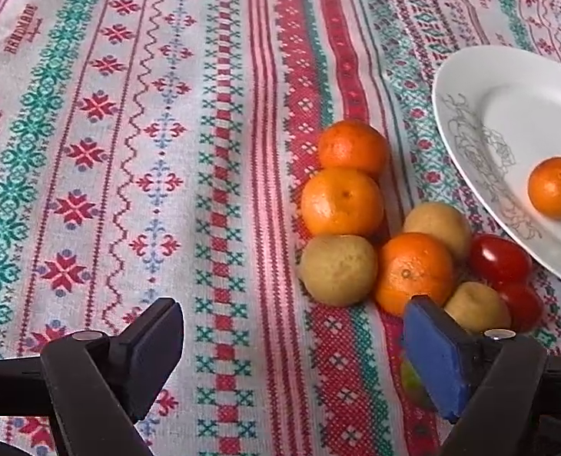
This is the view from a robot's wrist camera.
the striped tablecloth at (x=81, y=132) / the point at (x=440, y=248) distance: 15.5cm
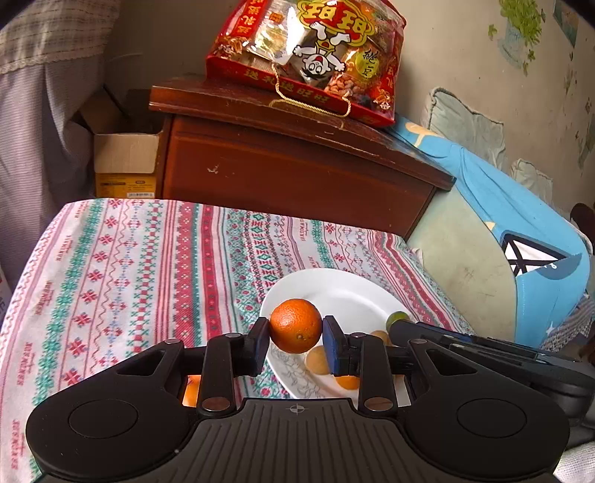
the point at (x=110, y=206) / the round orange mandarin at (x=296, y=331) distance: 29.8cm
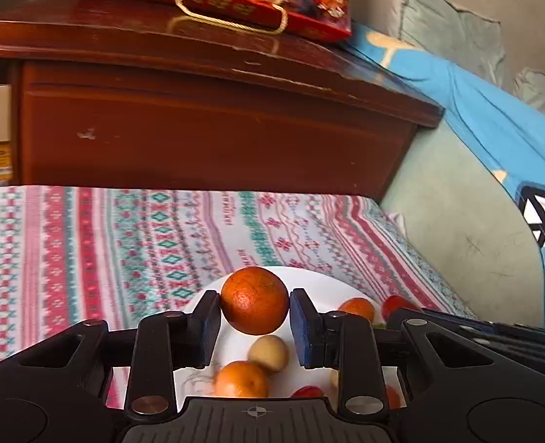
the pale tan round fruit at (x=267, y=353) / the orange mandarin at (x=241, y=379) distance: 3.1cm
